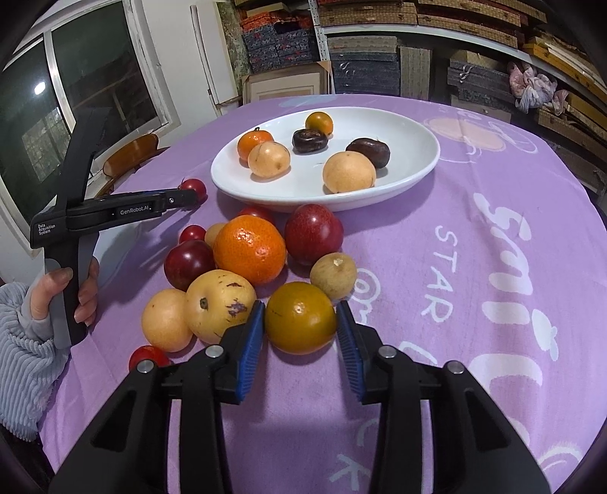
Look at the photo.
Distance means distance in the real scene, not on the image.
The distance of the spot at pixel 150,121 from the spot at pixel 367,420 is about 162 centimeters.
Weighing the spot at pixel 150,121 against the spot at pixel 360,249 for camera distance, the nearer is the spot at pixel 360,249.
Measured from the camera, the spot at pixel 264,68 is 127 centimeters away.
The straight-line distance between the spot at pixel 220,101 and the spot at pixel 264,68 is 40 centimeters.
